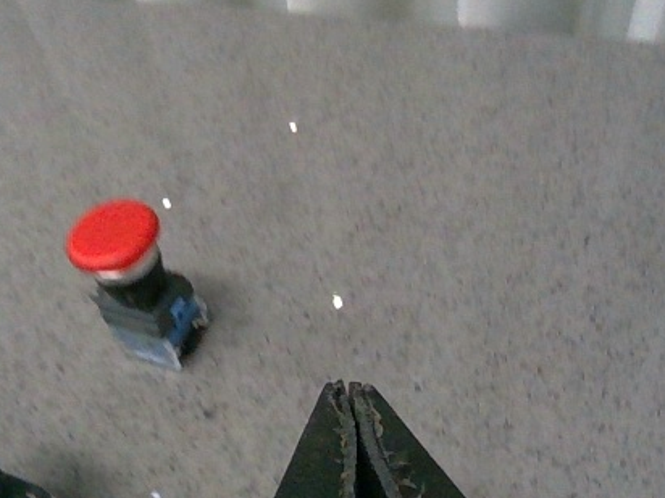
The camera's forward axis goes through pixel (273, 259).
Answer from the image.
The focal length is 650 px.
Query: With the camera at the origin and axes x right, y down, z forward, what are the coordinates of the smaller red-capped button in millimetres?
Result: [-62, -9, 249]
